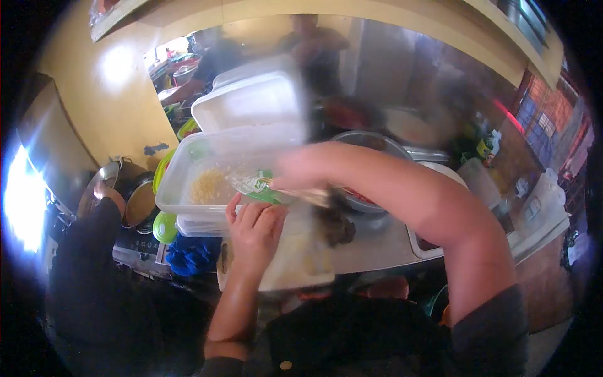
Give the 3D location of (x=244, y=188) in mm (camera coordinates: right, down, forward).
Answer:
(-130, -4, 392)

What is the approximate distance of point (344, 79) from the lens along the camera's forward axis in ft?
3.647

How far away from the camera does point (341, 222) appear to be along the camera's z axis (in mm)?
519

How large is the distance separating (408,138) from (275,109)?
2.068 ft

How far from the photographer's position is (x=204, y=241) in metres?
0.462

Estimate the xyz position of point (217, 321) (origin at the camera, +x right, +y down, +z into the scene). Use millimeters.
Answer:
(-158, 234, 261)

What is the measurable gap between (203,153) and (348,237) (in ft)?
1.708

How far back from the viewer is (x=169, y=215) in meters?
0.466

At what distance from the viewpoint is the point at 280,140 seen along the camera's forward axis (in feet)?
1.651

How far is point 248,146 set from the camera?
520 mm

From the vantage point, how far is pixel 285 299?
0.448 m

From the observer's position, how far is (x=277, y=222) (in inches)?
11.00

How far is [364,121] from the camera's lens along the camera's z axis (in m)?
0.754

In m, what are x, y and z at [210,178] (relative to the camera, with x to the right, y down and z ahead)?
(-0.260, -0.032, 0.478)
